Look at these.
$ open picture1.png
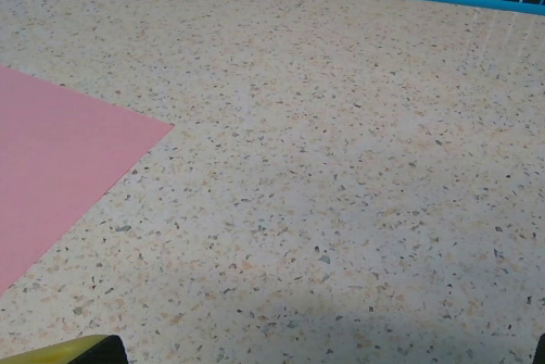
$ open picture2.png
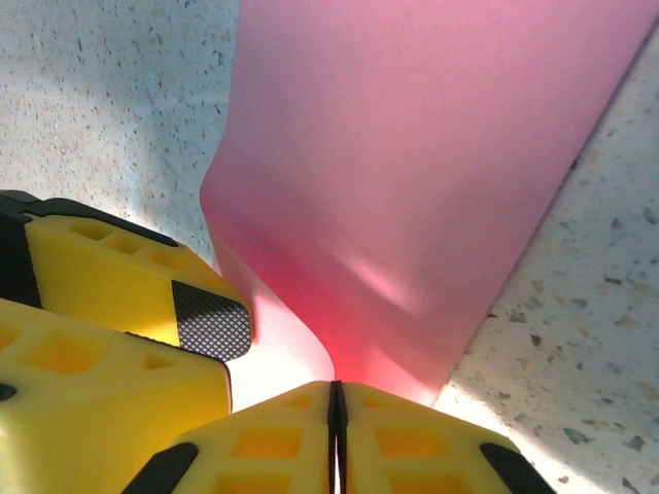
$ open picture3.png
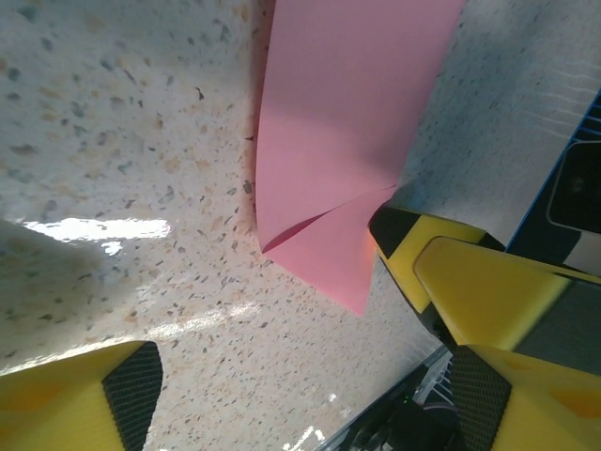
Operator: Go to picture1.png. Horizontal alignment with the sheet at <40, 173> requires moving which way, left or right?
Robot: left
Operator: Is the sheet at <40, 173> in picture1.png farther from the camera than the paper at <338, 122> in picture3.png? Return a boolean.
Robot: True
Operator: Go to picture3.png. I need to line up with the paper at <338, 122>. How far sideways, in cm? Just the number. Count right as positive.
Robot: +1
